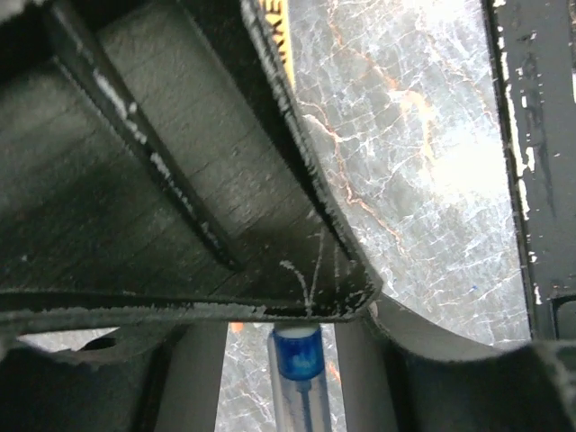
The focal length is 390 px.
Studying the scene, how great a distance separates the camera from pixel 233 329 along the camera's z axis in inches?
14.40

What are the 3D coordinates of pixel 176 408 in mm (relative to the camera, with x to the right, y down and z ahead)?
(-18, 32, 64)

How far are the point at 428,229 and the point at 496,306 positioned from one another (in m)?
0.082

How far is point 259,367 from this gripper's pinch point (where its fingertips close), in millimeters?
257

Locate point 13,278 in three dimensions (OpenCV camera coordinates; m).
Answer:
(-0.040, 0.009, 0.056)

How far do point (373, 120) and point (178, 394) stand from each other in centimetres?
25.4

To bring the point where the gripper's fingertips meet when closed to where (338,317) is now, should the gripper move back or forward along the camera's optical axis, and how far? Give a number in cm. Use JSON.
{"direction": "back", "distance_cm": 5.9}

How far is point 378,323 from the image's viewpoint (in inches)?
3.36

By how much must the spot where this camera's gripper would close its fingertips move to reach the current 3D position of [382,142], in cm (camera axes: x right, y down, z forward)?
(7.2, -7.3, 13.8)

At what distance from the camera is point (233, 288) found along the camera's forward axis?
74 millimetres

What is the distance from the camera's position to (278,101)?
64mm

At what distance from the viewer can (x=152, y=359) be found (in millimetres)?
60

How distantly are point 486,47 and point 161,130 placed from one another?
10.37 inches

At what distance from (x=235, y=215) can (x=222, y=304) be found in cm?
1.7

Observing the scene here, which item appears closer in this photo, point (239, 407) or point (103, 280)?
point (103, 280)

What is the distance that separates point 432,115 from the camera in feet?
0.900

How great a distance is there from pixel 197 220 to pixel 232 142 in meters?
0.015

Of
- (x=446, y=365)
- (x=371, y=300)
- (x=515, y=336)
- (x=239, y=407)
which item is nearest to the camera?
(x=446, y=365)

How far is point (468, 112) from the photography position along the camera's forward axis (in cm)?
26.9

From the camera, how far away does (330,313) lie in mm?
88

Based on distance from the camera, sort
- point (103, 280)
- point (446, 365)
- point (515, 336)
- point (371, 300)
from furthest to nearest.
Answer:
1. point (515, 336)
2. point (371, 300)
3. point (103, 280)
4. point (446, 365)

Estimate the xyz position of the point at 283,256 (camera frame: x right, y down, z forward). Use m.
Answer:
(-0.001, 0.008, 0.078)

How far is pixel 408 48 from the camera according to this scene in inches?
10.44

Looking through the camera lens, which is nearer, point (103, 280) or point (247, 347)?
point (103, 280)

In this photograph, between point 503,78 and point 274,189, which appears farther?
point 503,78

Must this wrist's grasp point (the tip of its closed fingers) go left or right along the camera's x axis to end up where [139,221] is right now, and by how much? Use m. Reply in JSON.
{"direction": "left", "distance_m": 0.021}
